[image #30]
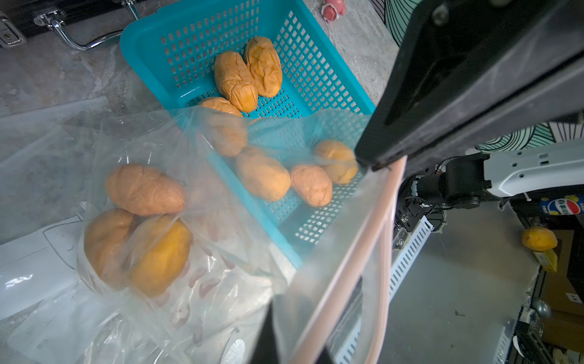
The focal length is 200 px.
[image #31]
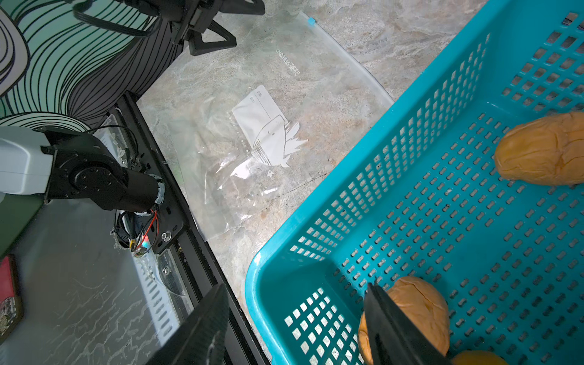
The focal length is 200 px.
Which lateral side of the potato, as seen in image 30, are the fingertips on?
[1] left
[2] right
2
